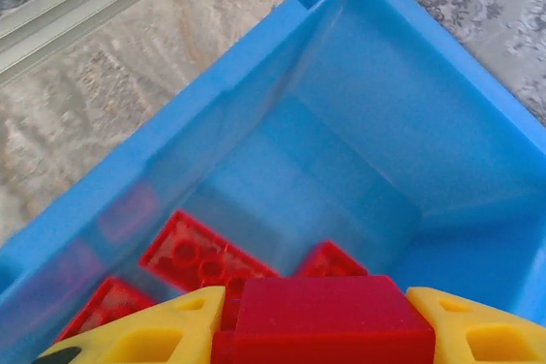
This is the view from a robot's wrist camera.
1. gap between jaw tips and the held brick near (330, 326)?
0.026 m
